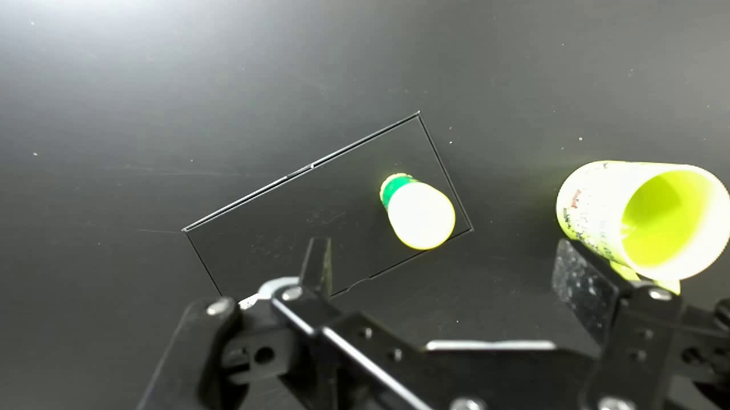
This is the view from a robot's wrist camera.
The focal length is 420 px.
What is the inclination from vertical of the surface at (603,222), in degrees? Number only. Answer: 0
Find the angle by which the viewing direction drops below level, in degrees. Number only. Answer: 81
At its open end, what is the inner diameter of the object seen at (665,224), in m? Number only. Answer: 0.081
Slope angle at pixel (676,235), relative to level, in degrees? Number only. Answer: 88
